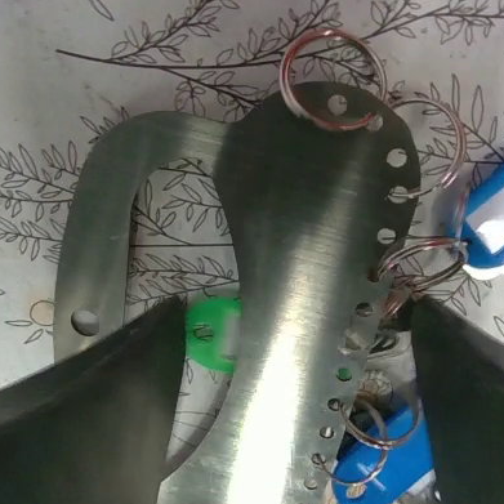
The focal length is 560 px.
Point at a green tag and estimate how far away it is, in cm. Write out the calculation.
Pixel: (213, 315)
Endpoints: (209, 369), (215, 298)
Apparent size = √((215 − 209)² + (369 − 298)²) = 71 px
Actual size ≈ 2.0 cm
Depth = focal length × actual size ÷ apparent size = 560 × 2.0 ÷ 71 = 15.8 cm
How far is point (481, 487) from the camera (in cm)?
9.1
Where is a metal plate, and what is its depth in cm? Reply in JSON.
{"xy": [308, 179], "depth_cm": 12.7}
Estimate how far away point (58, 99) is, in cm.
12.8
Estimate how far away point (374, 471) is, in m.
0.165
